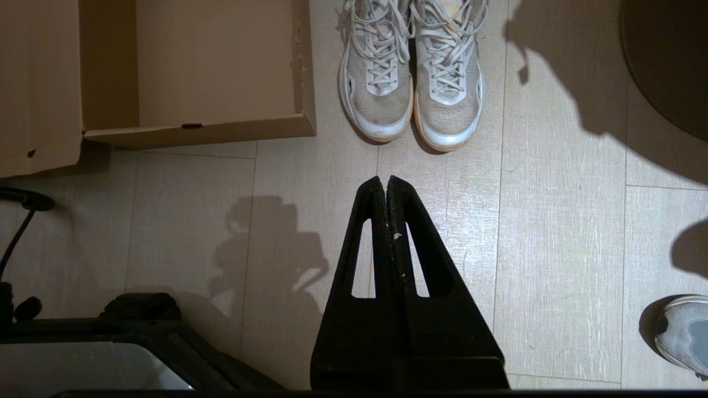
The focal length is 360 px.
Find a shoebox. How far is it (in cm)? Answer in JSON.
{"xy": [134, 73], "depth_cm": 60.8}
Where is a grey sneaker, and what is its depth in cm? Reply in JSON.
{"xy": [682, 325], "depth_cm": 51.9}
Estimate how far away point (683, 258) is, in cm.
57.4
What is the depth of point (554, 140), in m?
0.588
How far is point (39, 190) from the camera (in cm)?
61.5
